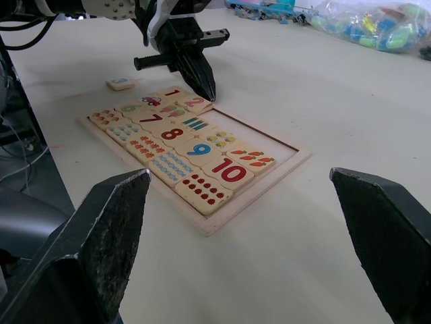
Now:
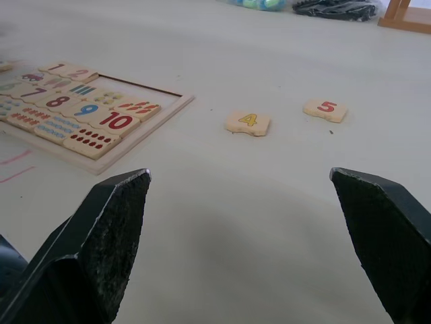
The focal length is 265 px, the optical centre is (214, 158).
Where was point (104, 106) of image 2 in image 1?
[216, 149]
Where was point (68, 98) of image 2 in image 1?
[181, 131]
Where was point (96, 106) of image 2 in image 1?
[209, 148]
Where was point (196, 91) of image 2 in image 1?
[314, 147]
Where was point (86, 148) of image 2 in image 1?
[198, 201]
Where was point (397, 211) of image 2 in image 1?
on the gripper
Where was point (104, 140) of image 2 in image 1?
[217, 193]
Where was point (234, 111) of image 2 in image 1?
hidden
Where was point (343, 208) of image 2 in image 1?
on the gripper
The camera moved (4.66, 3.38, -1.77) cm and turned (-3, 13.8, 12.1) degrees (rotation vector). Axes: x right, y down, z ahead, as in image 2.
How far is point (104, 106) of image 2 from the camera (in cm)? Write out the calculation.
In image 1: (216, 149)
Lens distortion: small
Corrected for the turn = (216, 149) rotated by (3, -13.8, -12.1) degrees = (148, 141)
Parallax in x = 148 - 104 = 44 px
Pixels from centre = 148 - 214 = -66 px
Depth = (focal length · move right - pixels from centre · move ahead) / parallax = (265 · 4.66 - (-66) · (-1.77)) / 44 = (1234.9 - 116.82) / 44 = 1118.08 / 44 = 25.4 cm
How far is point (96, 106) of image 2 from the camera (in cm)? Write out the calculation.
In image 1: (209, 148)
Lens distortion: small
Corrected for the turn = (209, 148) rotated by (3, -13.8, -12.1) degrees = (140, 142)
Parallax in x = 140 - 96 = 44 px
Pixels from centre = 140 - 214 = -74 px
Depth = (focal length · move right - pixels from centre · move ahead) / parallax = (265 · 4.66 - (-74) · (-1.77)) / 44 = (1234.9 - 130.98) / 44 = 1103.92 / 44 = 25.1 cm
